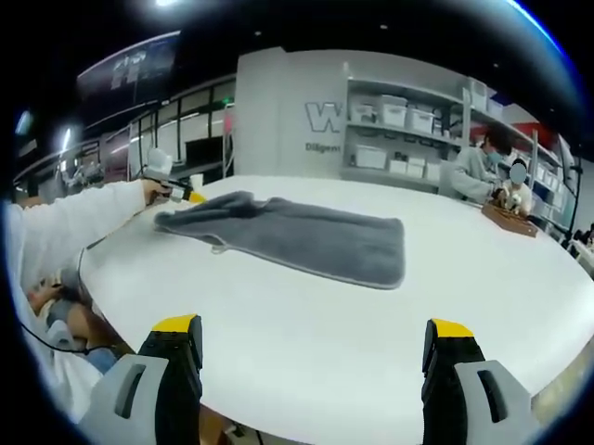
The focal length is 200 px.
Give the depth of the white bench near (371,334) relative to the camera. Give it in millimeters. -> 223
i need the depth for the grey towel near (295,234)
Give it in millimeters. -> 461
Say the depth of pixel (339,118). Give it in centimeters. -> 241.1
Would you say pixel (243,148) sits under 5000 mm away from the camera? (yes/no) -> Yes.
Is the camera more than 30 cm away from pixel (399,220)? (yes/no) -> Yes.
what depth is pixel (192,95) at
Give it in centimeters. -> 289.8
